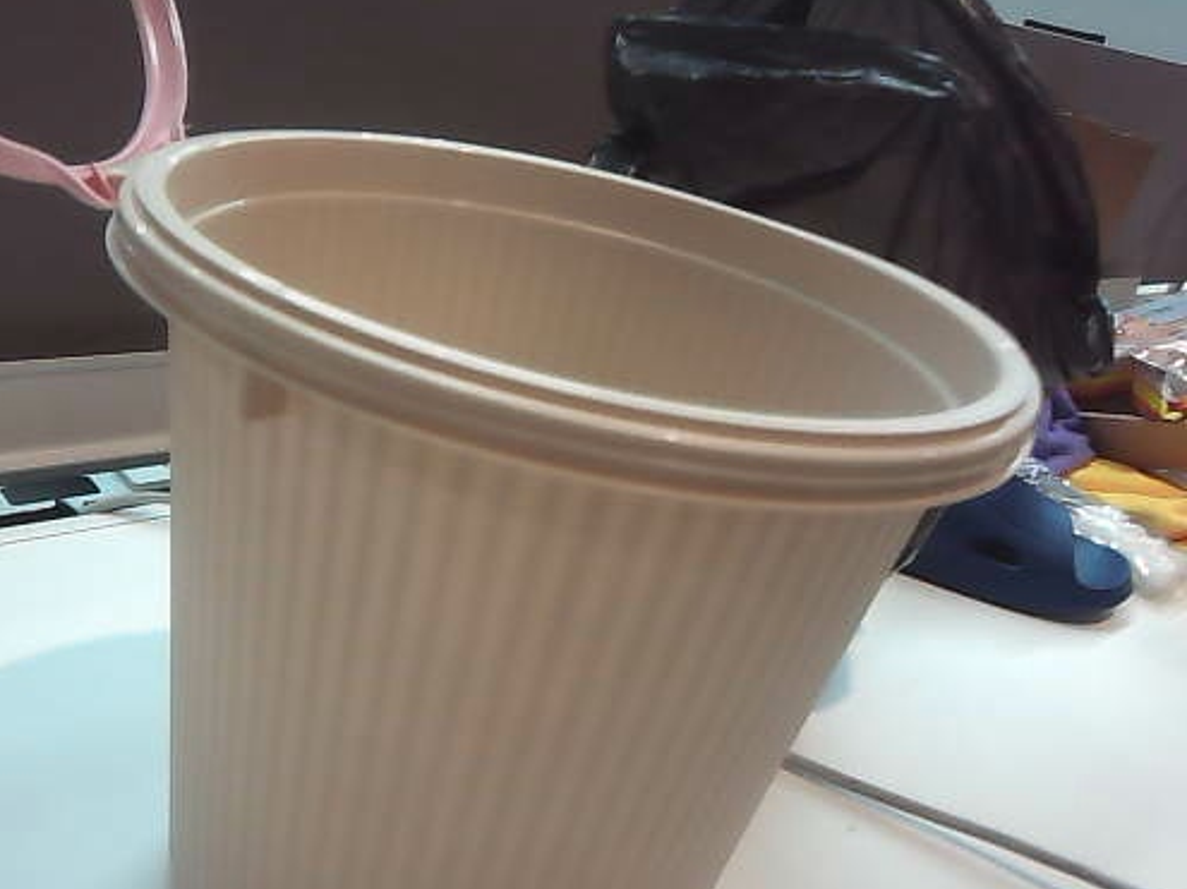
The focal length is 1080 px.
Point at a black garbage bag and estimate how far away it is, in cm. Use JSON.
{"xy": [859, 106], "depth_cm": 41.7}
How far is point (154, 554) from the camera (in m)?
0.606
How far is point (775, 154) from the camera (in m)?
0.439
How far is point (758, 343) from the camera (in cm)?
38.6
